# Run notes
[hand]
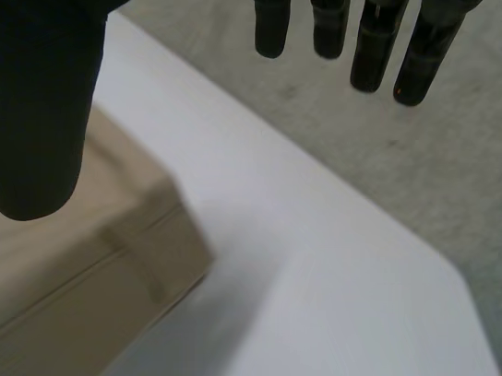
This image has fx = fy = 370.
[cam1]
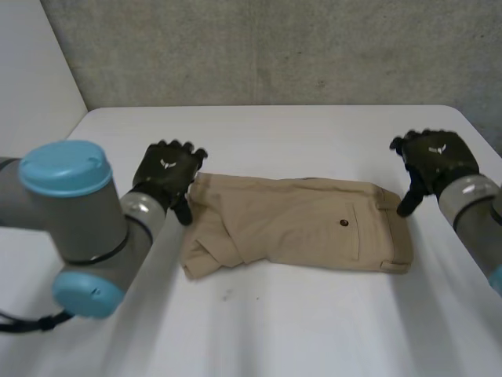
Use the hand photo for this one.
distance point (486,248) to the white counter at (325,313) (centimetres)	46.3
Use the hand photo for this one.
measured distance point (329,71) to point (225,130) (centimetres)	21.9
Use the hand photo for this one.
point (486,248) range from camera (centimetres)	63.2
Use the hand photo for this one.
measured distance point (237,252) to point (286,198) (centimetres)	16.0
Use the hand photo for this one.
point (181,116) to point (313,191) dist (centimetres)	22.2
